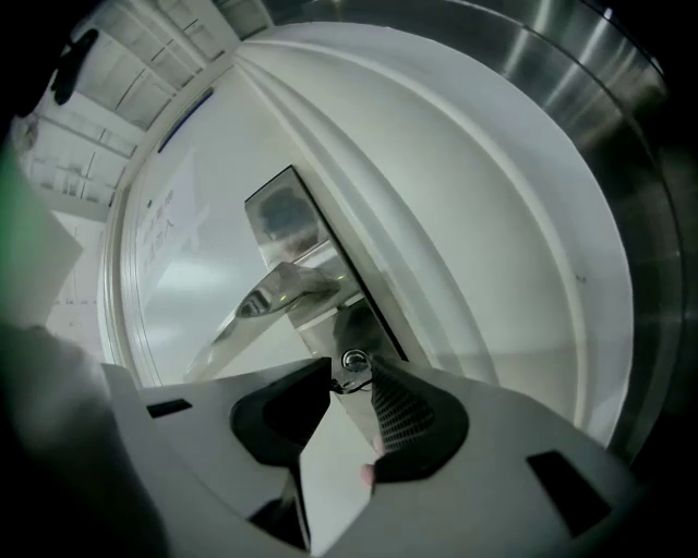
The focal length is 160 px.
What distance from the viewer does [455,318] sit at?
94 mm

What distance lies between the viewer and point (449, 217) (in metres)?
0.089

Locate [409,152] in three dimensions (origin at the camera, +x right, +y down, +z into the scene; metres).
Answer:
(0.041, -0.087, 0.093)

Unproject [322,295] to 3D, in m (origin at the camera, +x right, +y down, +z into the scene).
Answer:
(-0.023, 0.015, 0.132)

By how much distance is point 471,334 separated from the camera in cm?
9.0

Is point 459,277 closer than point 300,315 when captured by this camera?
Yes

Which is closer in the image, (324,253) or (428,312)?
(428,312)

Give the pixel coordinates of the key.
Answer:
(350,387)

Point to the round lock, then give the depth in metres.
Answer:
[352, 359], 0.125 metres

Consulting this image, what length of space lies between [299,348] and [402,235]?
0.442ft

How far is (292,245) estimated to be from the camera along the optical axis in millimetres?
147

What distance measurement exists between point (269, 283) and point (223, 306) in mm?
142

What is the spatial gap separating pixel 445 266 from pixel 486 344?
6.1 cm

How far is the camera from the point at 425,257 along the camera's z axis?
0.322 ft

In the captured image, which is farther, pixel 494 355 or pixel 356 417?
pixel 356 417

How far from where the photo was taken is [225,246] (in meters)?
0.169

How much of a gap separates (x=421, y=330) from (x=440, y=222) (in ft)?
0.239

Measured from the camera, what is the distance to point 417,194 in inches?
3.77

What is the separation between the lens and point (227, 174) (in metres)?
0.176
